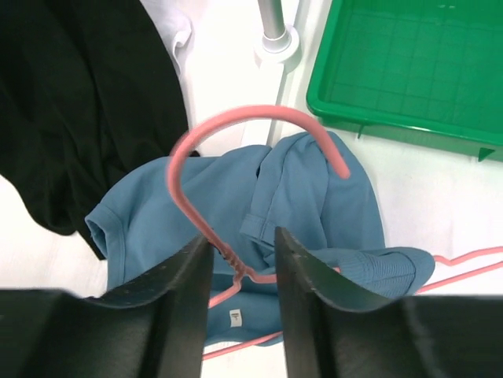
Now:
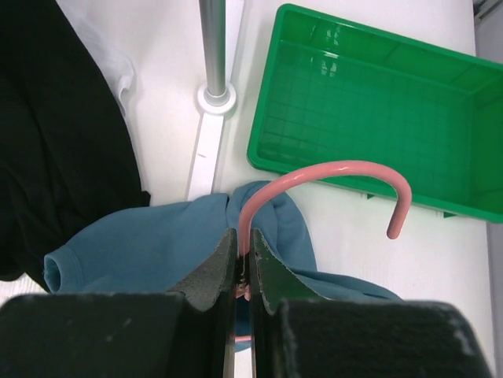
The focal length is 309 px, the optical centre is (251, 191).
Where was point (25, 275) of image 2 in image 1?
[79, 231]
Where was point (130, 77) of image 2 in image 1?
[187, 33]
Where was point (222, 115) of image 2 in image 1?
[281, 63]
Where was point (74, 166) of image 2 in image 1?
[122, 119]
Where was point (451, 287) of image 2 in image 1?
out of view
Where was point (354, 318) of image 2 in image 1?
on the gripper
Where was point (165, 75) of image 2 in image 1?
[223, 30]
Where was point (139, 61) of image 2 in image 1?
[198, 19]
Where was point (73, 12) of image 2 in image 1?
out of view
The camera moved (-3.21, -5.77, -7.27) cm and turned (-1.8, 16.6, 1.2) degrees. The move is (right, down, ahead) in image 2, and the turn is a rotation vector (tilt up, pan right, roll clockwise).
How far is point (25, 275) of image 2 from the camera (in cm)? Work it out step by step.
Match in image 1: (79, 231)
Lens distortion: small
Without the rotation = (79, 231) rotated by (1.8, -16.6, -1.2) degrees = (-63, 235)
Disparity in x = -63 - 25 = -88 px
Pixels from centre = -63 - 251 = -314 px
Depth = (focal length · move right - pixels from centre · move ahead) / disparity = (309 · (-3.21) - (-314) · (-7.27)) / (-88) = (-991.89 - 2282.78) / (-88) = -3274.67 / (-88) = 37.2 cm
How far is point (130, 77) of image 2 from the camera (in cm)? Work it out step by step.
Match in image 1: (187, 33)
Lens distortion: small
Without the rotation = (187, 33) rotated by (1.8, -16.6, -1.2) degrees = (78, 4)
Disparity in y = 4 - 77 = -73 px
Pixels from centre = 4 - 191 = -187 px
Depth = (focal length · move down - pixels from centre · move ahead) / disparity = (309 · (-5.77) - (-187) · (-7.27)) / (-73) = (-1782.93 - 1359.49) / (-73) = -3142.42 / (-73) = 43.0 cm
